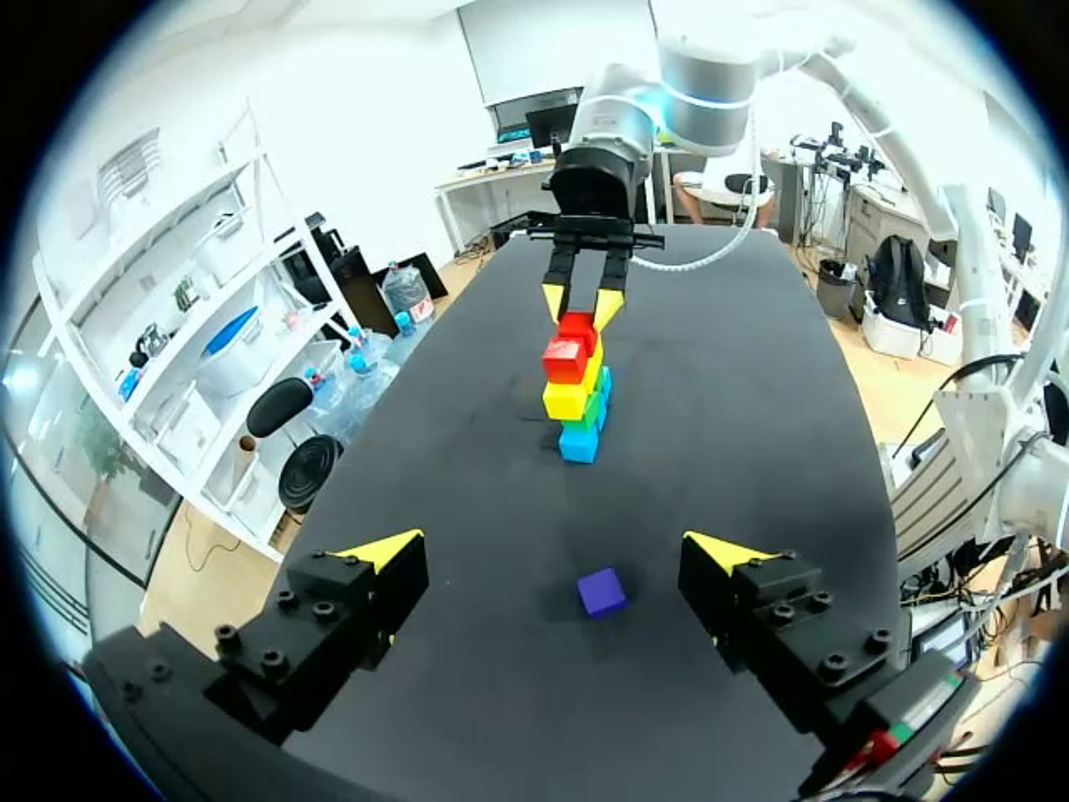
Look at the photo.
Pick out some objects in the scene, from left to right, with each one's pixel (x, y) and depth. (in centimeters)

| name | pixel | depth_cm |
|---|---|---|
| black stool | [311, 461] | 102.2 |
| clear plastic water bottle | [373, 378] | 121.4 |
| clear plastic water bottle | [373, 345] | 137.4 |
| clear plastic water bottle | [403, 288] | 194.2 |
| clear plastic water bottle | [411, 333] | 136.0 |
| computer monitor | [558, 121] | 215.1 |
| yellow cube | [562, 401] | 30.4 |
| blue cube | [578, 443] | 33.9 |
| yellow cube | [593, 366] | 34.0 |
| purple cube | [602, 593] | 23.7 |
| black trash bin | [834, 291] | 136.6 |

